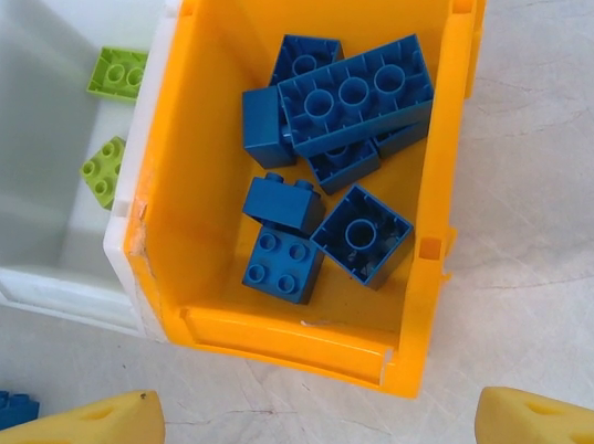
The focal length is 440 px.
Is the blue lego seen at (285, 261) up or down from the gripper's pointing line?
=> down
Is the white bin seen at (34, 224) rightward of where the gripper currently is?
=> No.
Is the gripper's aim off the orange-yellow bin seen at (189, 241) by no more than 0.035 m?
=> No.
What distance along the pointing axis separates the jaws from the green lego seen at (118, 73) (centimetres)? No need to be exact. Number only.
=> 23
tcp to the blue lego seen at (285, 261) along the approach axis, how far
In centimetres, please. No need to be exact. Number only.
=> 12
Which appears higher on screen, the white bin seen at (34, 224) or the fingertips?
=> The white bin seen at (34, 224).
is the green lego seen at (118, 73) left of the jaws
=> Yes.
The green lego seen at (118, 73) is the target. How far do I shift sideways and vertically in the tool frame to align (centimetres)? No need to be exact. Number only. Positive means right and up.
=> [-13, 5]
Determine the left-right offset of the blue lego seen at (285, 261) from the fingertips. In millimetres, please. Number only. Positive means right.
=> -14
